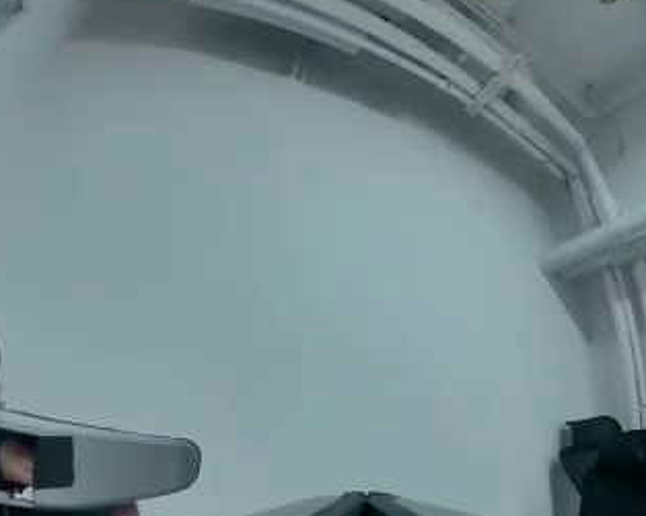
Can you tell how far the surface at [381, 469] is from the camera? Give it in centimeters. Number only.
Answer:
83.3
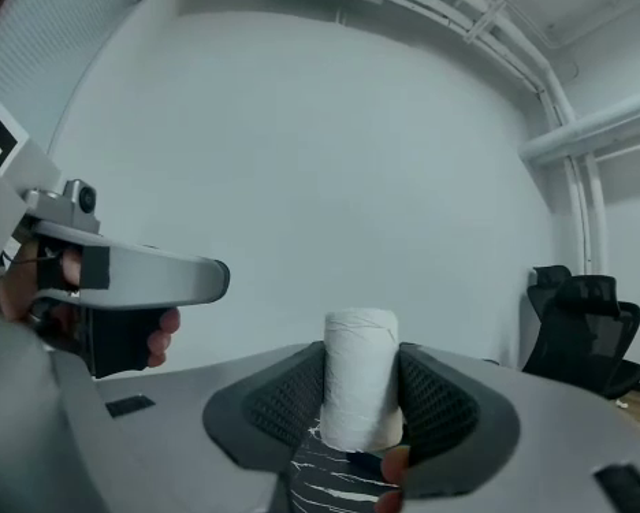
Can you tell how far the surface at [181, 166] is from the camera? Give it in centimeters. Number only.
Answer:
76.3
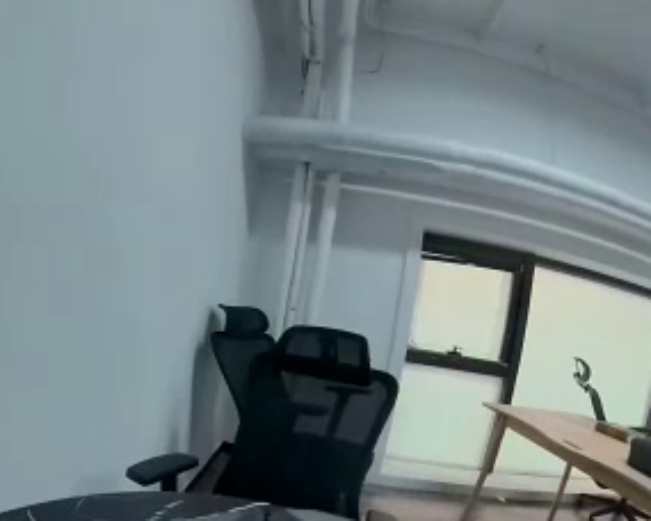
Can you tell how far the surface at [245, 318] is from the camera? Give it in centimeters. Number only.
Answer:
180.2
